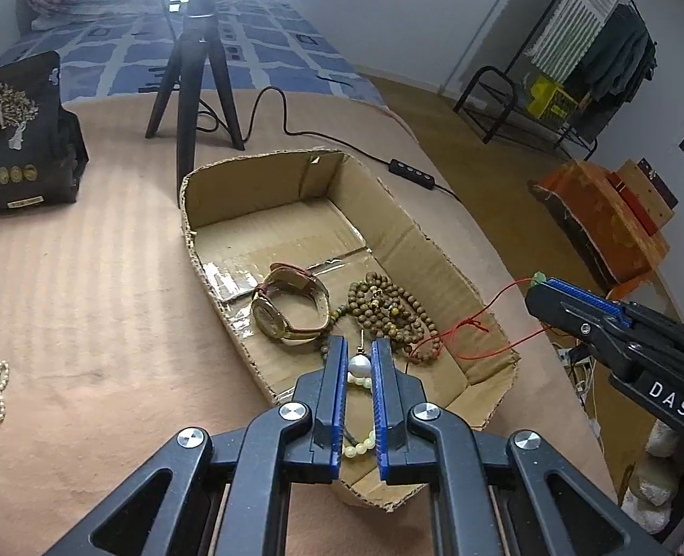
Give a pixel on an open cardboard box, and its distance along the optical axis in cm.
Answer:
[442,258], 26.6 cm

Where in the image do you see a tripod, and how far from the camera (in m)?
(194, 61), 0.213 m

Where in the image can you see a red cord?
(469, 325)

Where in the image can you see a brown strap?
(290, 309)

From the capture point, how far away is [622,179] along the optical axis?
1214 mm

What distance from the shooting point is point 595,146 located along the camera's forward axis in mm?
2045

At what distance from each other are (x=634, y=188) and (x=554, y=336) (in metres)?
1.11

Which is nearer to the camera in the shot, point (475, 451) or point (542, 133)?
point (475, 451)

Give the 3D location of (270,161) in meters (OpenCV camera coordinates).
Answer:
(-0.062, -0.099, 0.266)

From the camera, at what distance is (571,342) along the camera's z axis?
0.87 meters

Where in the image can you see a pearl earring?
(359, 366)

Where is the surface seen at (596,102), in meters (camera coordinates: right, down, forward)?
(1.742, -1.194, 1.513)

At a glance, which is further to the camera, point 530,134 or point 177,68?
point 530,134

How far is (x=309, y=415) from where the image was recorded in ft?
0.26

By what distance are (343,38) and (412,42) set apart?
0.42m

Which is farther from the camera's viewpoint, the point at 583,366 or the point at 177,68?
the point at 583,366

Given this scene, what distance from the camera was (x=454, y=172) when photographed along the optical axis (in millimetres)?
1218

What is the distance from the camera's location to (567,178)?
124.7 cm

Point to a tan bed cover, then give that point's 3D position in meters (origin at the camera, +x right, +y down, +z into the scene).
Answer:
(89, 312), at (-0.191, 0.028, 0.194)

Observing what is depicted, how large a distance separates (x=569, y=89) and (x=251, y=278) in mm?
2446

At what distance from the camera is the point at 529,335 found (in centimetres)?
34.8

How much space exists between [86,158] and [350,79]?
55.7 cm

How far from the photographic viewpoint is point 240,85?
462mm
